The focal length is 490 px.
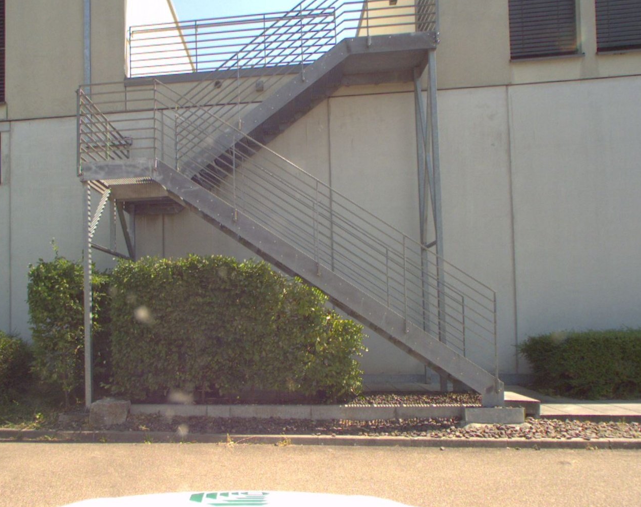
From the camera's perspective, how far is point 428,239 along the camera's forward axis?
8.72 metres

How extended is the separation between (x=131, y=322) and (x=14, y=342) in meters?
2.11

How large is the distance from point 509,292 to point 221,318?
5.01m

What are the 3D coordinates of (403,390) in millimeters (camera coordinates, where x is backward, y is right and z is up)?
(-7473, 1160, -1986)

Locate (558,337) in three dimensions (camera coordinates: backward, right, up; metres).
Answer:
(-7.49, 3.16, -1.17)

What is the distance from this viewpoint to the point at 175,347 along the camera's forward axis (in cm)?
598

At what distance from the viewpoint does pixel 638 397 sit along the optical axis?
24.4ft

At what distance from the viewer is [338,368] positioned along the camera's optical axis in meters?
6.12

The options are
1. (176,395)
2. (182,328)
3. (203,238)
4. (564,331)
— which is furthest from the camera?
(203,238)

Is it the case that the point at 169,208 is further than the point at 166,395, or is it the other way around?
the point at 169,208

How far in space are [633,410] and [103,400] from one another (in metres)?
6.40

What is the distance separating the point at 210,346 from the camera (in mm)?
5999

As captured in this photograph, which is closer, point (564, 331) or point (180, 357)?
point (180, 357)

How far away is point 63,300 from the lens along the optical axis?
19.5 ft

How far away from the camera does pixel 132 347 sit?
231 inches

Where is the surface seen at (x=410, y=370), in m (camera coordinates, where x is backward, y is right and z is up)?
(-8.42, 1.41, -1.91)

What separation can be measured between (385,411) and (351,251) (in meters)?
2.29

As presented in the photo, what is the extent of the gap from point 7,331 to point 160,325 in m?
4.17

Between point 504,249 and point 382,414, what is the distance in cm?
396

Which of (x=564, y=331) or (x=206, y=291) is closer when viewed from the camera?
(x=206, y=291)

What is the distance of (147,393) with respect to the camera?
6074mm

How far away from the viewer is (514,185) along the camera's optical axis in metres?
8.93

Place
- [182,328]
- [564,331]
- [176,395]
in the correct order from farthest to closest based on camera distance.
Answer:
[564,331] > [176,395] > [182,328]
